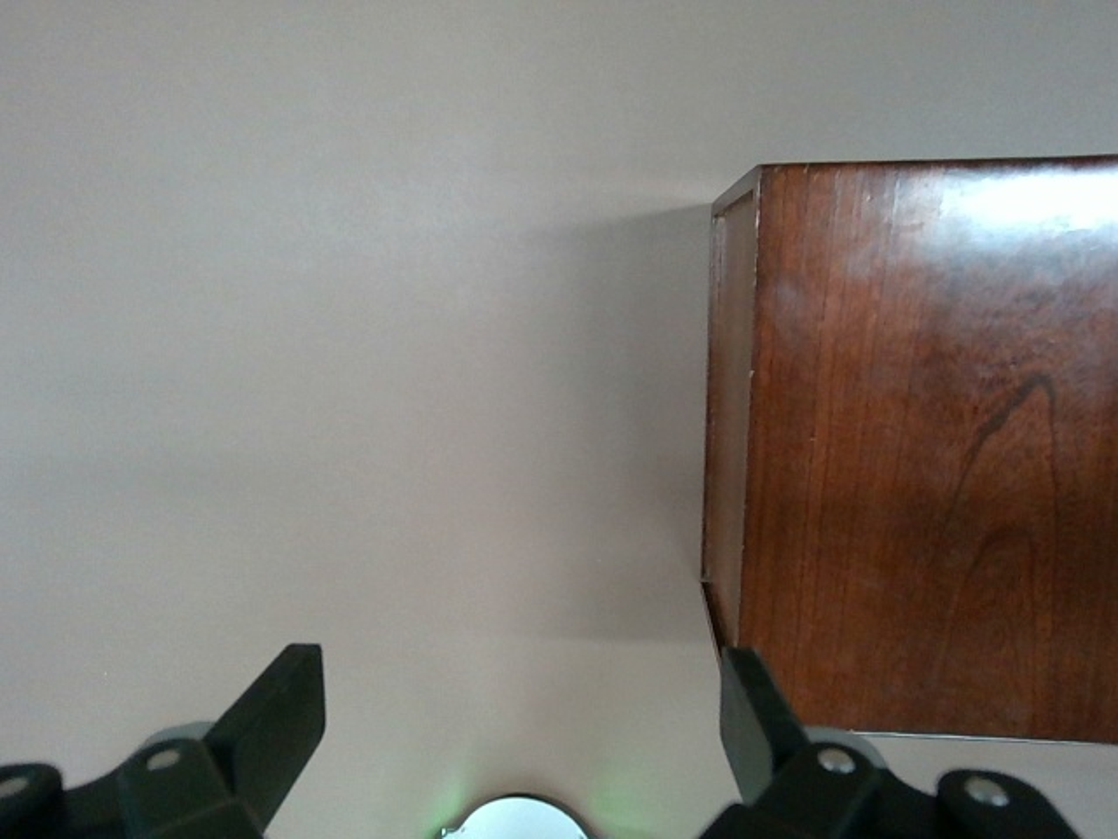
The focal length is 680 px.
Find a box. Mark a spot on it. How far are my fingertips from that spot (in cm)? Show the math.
Where the fingertips would meet: pixel (521, 683), depth ≈ 16.4 cm
Box: pixel (926, 439), depth ≈ 38.3 cm
Ahead = object depth - fingertip depth = 38.3 - 16.4 = 21.9 cm
Right of the fingertips ≈ 21.6 cm
Down from the fingertips ≈ -5.5 cm
Distance = √(ahead² + right² + down²) = √(21.9² + 21.6² + (-5.5)²) = 31.2 cm
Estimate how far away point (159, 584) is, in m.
0.696
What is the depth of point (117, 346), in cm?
64.2
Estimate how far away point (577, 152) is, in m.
0.565
